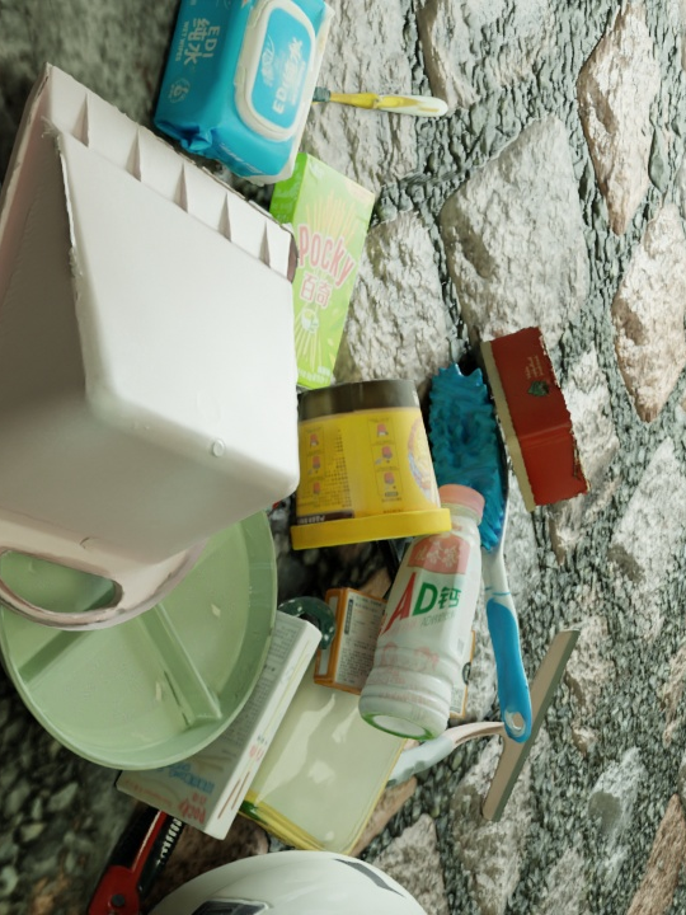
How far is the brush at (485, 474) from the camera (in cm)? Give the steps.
Edges: (452, 364), (516, 741)
True size across the line of sight ≈ 32.7 cm
Size in the image = √((516 − 452)² + (741 − 364)²) = 382 px
Focal length ≈ 1170 px
Distance = focal length × true size / size in the image = 1170 × 32.7 / 382 = 100.2 cm
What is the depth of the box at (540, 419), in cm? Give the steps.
Edges: (511, 333), (558, 502)
True size across the line of sight ≈ 15.5 cm
Size in the image = √((558 − 511)² + (502 − 333)²) = 175 px
Distance = focal length × true size / size in the image = 1170 × 15.5 / 175 = 103.6 cm
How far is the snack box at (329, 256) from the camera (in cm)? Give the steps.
Edges: (345, 175), (299, 385)
True size across the line of sight ≈ 15.6 cm
Size in the image = √((345 − 299)² + (385 − 175)²) = 215 px
Distance = focal length × true size / size in the image = 1170 × 15.6 / 215 = 84.9 cm
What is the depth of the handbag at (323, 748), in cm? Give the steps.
Edges: (358, 697), (284, 844)
True size across the line of sight ≈ 13.0 cm
Size in the image = √((358 − 284)² + (844 − 697)²) = 165 px
Distance = focal length × true size / size in the image = 1170 × 13.0 / 165 = 92.2 cm
